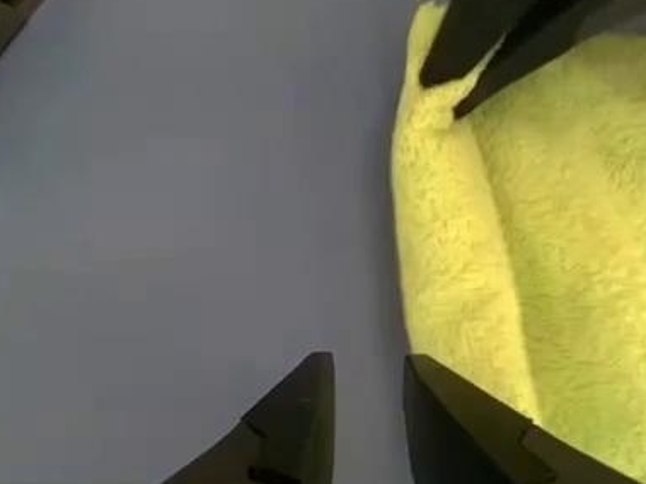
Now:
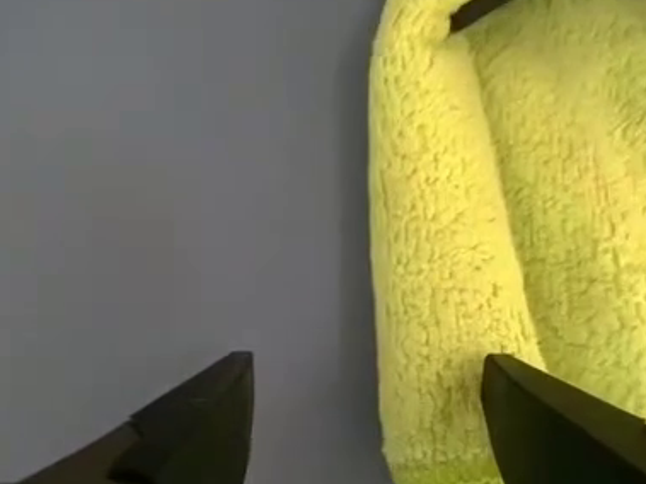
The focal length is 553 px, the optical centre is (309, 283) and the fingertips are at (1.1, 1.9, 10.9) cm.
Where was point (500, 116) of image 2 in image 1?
[500, 181]
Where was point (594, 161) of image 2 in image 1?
[583, 207]
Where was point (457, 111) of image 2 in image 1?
[462, 184]
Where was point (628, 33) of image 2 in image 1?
[603, 97]
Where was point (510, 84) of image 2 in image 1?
[507, 153]
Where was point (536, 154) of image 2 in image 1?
[533, 207]
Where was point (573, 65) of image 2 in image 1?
[558, 130]
